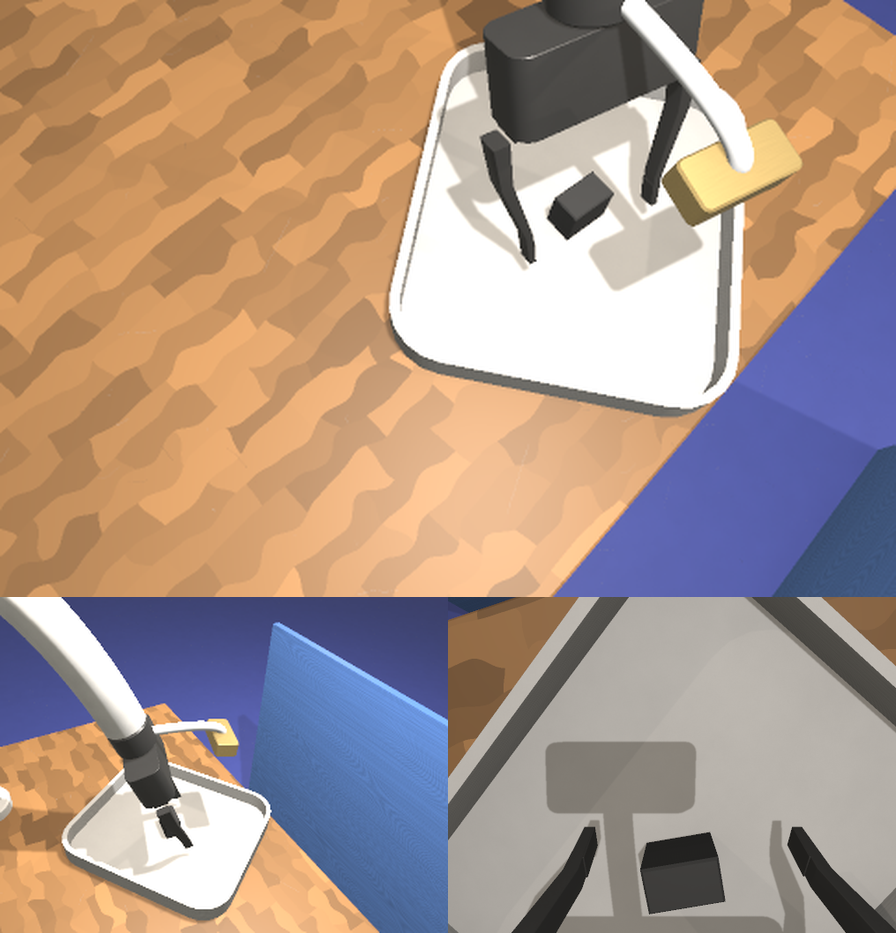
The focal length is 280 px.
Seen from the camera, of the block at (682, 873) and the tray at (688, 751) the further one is the tray.
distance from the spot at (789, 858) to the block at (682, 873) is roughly eight centimetres
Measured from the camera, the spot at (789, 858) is eighteen centimetres away.
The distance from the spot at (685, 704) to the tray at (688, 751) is three centimetres.
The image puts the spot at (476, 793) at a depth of seventeen centimetres.
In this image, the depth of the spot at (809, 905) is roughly nineteen centimetres.
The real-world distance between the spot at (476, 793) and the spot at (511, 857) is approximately five centimetres.
